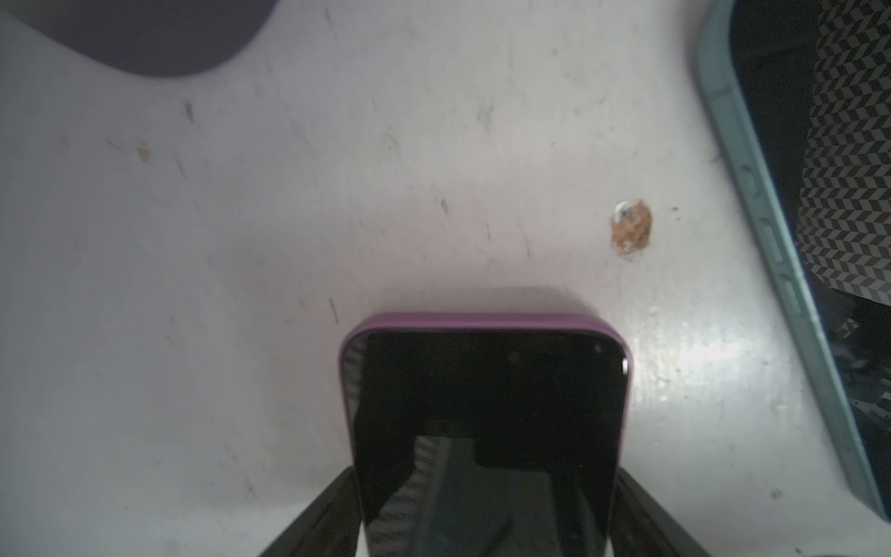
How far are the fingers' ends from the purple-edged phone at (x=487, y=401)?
Approximately 3.3 centimeters.

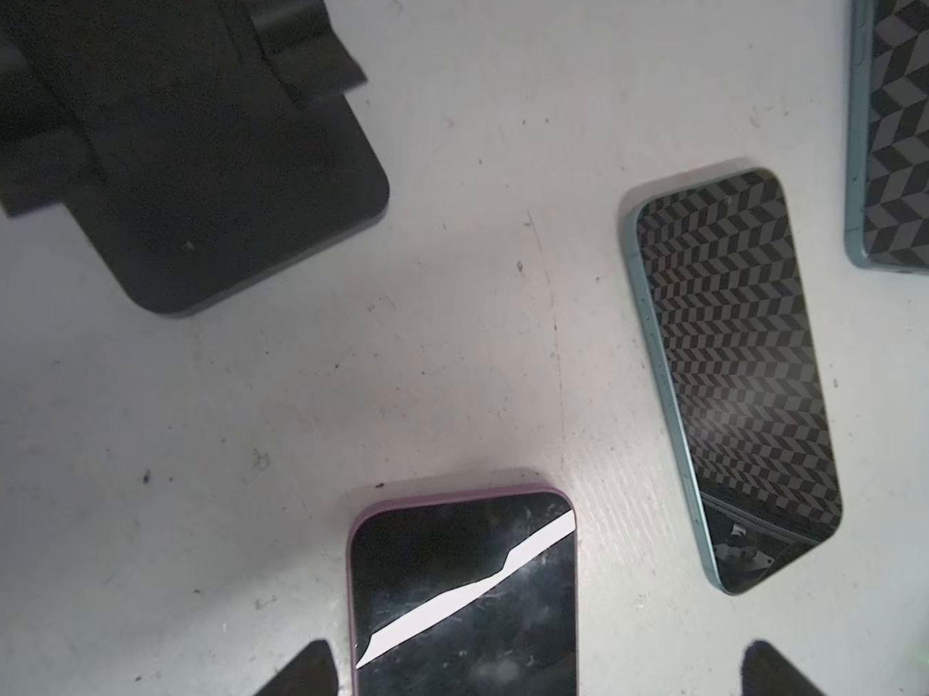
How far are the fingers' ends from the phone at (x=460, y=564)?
Approximately 5.7 centimeters.

